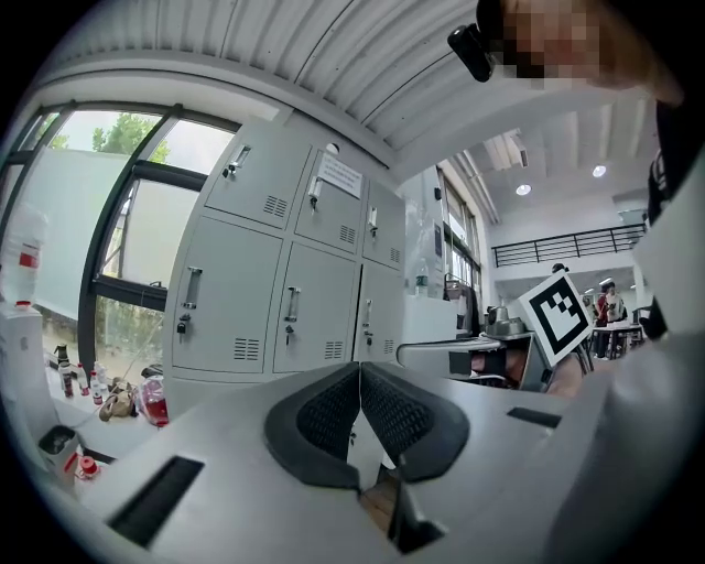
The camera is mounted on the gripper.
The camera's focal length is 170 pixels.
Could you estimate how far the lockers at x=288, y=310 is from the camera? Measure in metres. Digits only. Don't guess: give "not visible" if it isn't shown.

0.487

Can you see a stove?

No.

